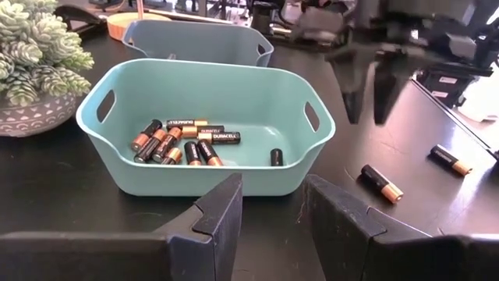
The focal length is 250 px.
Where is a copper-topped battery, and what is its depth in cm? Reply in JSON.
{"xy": [394, 194], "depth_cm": 26.9}
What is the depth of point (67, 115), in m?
0.34
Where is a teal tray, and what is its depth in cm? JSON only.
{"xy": [252, 98], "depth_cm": 33.3}
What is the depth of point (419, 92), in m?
0.51
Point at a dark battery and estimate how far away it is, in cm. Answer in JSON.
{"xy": [154, 126], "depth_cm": 31.9}
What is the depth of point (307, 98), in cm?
28.7
